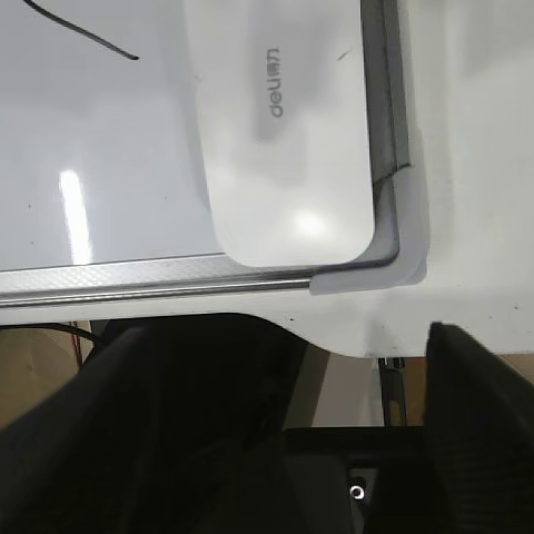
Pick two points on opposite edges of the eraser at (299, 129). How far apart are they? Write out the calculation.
True size ≈ 5.9 cm
Opposite edges: (200, 136), (366, 125)
Apparent size = √((366 − 200)² + (136 − 125)²) = 166 px
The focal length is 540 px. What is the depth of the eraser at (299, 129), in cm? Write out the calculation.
Depth = focal length × true size / apparent size = 540 × 5.9 / 166 = 19.2 cm
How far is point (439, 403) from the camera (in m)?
0.109
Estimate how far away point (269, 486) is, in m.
0.275
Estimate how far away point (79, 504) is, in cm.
8.0
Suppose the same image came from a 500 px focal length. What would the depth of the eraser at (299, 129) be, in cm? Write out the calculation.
Depth = focal length × true size / apparent size = 500 × 5.9 / 166 = 17.8 cm
